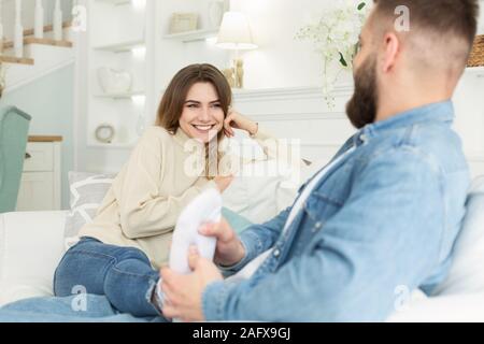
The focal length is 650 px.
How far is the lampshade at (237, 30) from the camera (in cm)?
361.9
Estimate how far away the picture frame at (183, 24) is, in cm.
431.6
